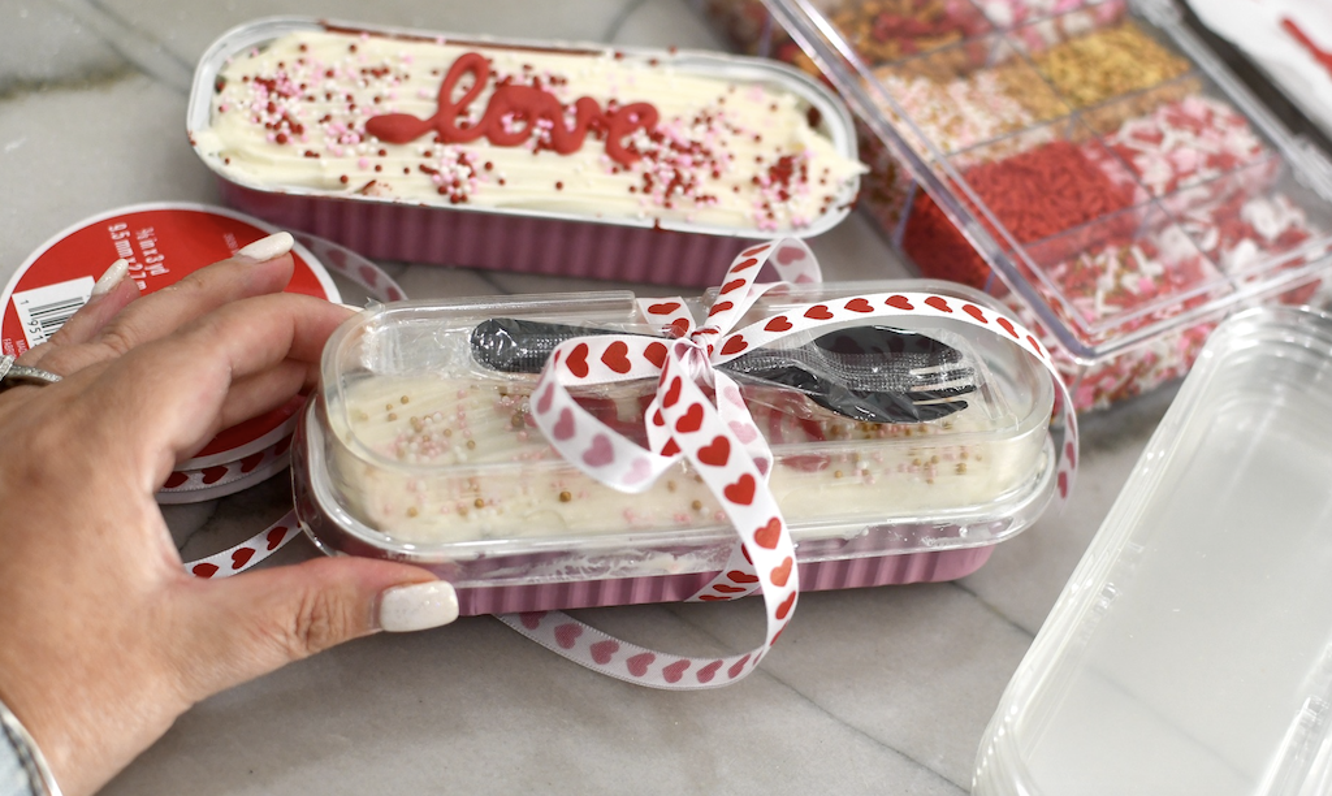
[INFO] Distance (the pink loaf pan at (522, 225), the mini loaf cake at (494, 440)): 9.3 cm
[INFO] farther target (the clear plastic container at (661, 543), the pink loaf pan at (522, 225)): the pink loaf pan
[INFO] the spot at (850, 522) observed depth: 39.8 cm
